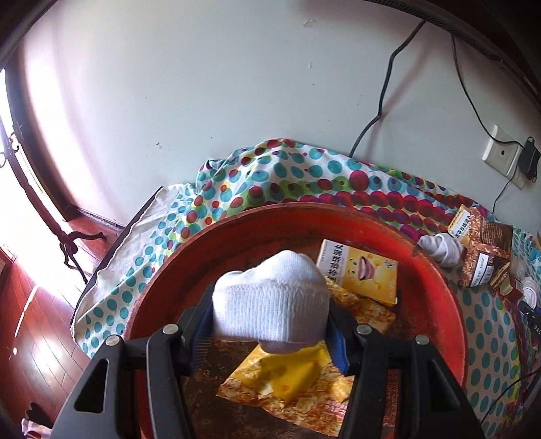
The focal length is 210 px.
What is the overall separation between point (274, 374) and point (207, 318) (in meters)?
0.09

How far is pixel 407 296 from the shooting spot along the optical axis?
190mm

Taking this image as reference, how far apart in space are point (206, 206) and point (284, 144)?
6.87 inches

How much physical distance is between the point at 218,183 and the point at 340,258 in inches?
9.53

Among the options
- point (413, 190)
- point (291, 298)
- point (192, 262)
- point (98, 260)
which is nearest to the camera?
point (291, 298)

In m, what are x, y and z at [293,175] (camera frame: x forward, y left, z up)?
(0.312, -0.042, 0.088)

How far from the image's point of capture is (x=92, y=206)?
956 mm

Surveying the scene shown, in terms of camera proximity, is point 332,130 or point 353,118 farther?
point 332,130

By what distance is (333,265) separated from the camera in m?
0.19

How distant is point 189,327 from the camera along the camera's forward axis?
2.94 inches

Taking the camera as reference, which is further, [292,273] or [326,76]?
[326,76]

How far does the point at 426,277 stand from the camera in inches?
7.05

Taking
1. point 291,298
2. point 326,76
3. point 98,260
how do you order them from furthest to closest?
point 98,260 → point 326,76 → point 291,298

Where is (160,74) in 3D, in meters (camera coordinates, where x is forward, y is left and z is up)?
(0.307, 0.230, 0.343)

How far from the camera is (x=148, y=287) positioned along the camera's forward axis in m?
0.17

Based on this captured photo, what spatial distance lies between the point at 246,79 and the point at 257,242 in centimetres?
28.9

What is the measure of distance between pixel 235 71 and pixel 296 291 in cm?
37.8

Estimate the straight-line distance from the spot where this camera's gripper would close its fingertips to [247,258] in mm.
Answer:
103

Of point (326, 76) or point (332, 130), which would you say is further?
point (332, 130)

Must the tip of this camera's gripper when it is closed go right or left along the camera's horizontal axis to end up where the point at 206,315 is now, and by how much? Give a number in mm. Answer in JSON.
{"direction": "left", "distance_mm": 27}

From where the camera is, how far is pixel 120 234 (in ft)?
1.48

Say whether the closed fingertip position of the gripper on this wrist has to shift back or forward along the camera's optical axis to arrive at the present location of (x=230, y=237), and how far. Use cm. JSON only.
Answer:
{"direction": "forward", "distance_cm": 9.5}

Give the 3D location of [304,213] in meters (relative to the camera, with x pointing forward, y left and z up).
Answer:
(0.235, -0.043, 0.022)

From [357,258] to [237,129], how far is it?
0.34m

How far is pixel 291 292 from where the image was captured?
0.08 m

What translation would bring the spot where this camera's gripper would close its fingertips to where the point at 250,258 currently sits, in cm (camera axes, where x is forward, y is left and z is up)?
(10.0, 1.9, 0.6)

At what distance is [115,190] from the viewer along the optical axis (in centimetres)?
71.0
